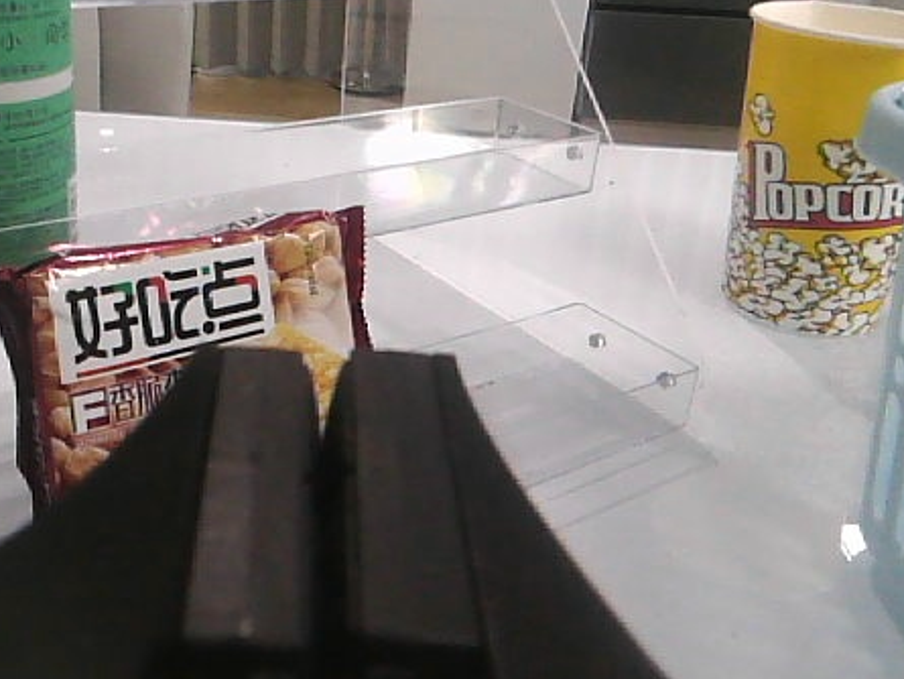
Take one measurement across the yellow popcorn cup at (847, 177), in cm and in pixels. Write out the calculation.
Real size ~ 19.9 cm
Endpoints: (831, 333), (866, 6)
Size in pixels = sqrt((866 - 831)**2 + (333 - 6)**2) = 329 px
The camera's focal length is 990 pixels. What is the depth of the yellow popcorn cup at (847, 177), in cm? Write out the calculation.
Distance from the camera = focal length * real size / size in pixels = 990 * 19.9 / 329 = 59.9 cm
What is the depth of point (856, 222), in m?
0.552
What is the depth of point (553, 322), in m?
0.586
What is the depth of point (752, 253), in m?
0.595
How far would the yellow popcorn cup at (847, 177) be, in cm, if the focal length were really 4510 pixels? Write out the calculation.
Distance from the camera = focal length * real size / size in pixels = 4510 * 19.9 / 329 = 272.8 cm
